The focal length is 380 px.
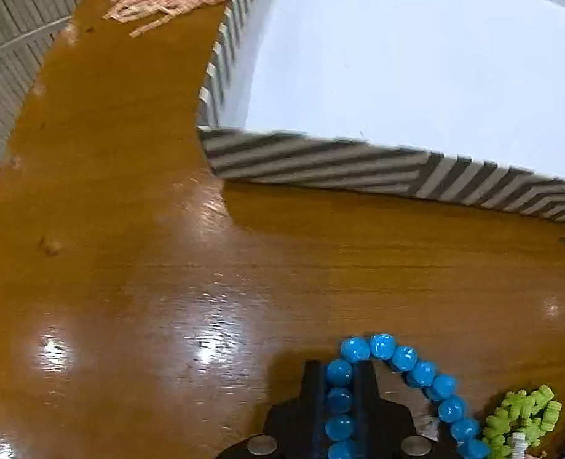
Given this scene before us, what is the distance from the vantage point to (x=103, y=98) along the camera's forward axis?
184 mm

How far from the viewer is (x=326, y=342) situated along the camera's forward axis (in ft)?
0.43

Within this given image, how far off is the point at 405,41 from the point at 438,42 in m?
0.02

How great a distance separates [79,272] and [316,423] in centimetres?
11.9

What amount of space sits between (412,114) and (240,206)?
9.0 cm

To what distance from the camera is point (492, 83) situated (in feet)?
0.57

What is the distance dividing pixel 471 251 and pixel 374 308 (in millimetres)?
49

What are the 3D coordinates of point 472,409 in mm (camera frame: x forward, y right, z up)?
(117, 70, -67)

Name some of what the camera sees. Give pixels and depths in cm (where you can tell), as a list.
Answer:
- brown round table (106,244): 15.0 cm
- green bracelet (521,413)
- blue bead bracelet (420,379)
- striped wall (401,169): 12.6 cm

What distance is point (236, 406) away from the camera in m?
0.12

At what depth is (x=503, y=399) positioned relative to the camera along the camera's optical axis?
4.61 inches

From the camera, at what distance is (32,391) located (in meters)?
0.13

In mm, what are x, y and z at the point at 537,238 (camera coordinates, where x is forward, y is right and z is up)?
(143, 114, -1)

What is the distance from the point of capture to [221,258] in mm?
145

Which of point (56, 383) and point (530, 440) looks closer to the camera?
point (530, 440)

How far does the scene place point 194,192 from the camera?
0.16 m

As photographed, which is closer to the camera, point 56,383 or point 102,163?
point 56,383

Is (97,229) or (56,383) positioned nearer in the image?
(56,383)
